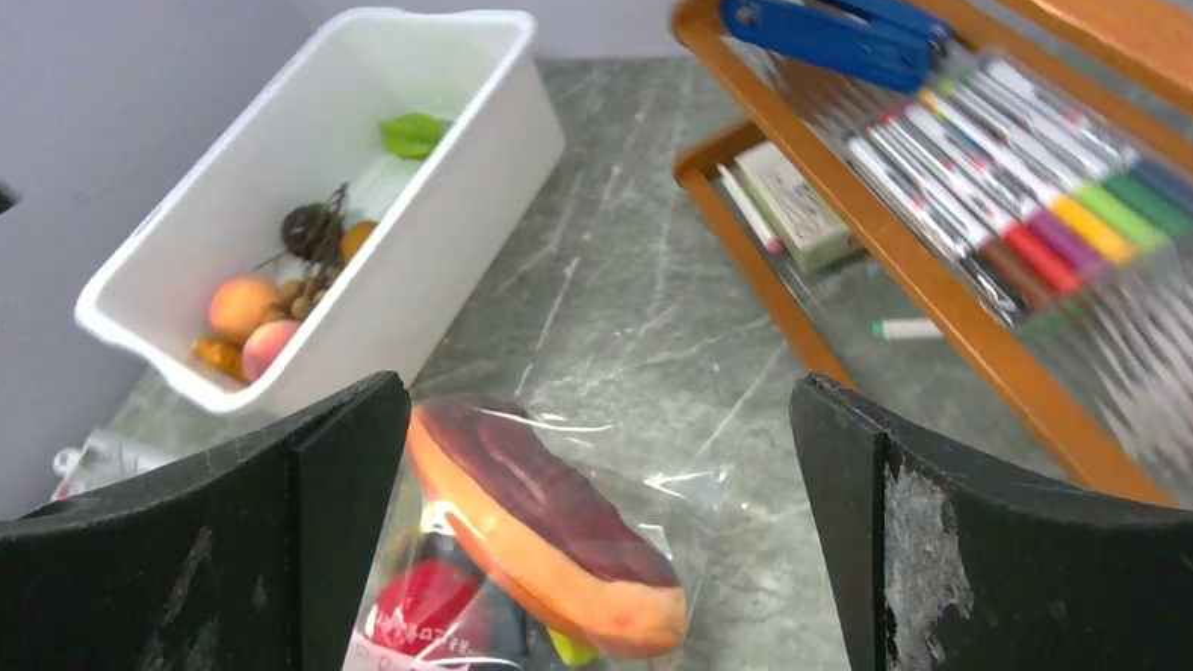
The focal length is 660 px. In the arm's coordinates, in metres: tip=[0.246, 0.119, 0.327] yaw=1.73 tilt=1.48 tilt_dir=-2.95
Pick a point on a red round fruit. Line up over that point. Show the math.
Red round fruit: at (430, 621)
Where the gripper would land: (786, 620)
Error right in the image ≈ -0.186 m
Error up in the image ≈ -0.008 m
Image right, in the arm's axes = (cos(yaw), sin(yaw)) = (cos(1.73), sin(1.73)) = (-0.159, 0.987)
Image up, in the arm's axes = (-sin(yaw), cos(yaw)) = (-0.987, -0.159)
Move = error right * image right + error up * image up = -0.186 * (-0.159, 0.987) + (-0.008) * (-0.987, -0.159) = (0.037, -0.182) m
New position = tip + move = (0.246, 0.119) + (0.037, -0.182) = (0.283, -0.063) m
Length of the move = sqrt(0.037^2 + (-0.182)^2) = 0.186 m
Lined up already (within 0.02 m)? 0.186 >= 0.02, so no
